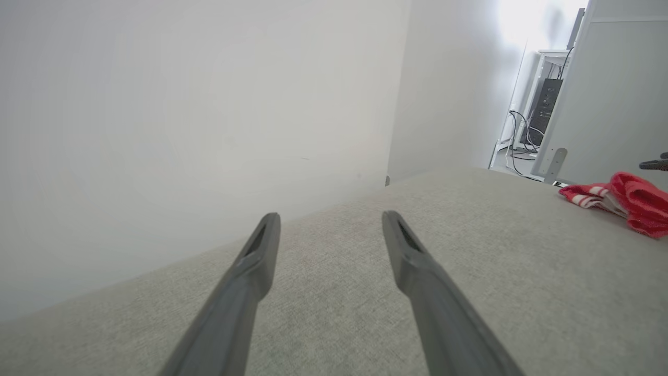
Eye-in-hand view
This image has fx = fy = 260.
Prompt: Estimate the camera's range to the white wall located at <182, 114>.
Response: 31.3 cm or so.

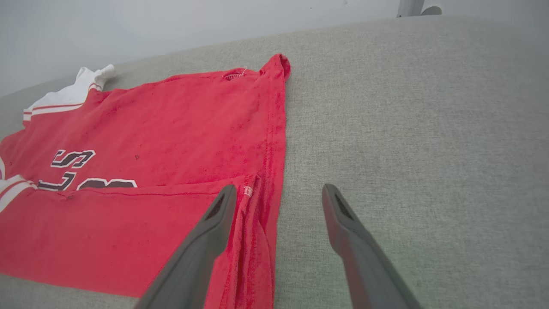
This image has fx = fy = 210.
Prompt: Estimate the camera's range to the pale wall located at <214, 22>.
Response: 45.4 cm or so.

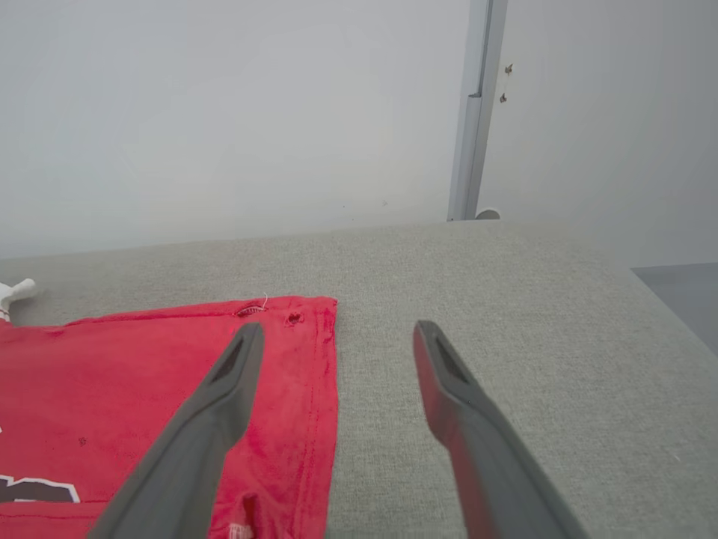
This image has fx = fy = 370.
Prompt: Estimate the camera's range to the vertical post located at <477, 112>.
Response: 53.1 cm or so.

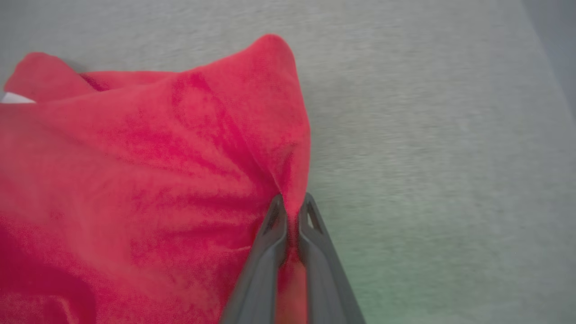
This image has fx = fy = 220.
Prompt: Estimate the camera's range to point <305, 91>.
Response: 14.5 cm or so.

